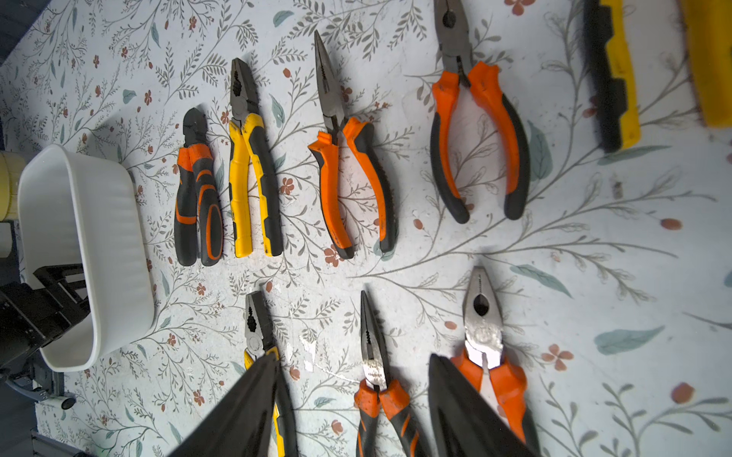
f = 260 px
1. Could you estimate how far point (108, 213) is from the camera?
about 30.9 cm
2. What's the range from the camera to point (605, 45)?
about 13.3 cm
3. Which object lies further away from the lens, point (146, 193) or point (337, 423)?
point (146, 193)
